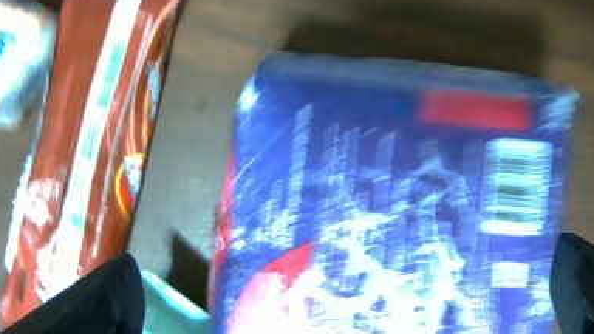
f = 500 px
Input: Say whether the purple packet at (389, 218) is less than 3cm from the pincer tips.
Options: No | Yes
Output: No
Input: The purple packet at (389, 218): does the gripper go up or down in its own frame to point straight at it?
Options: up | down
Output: down
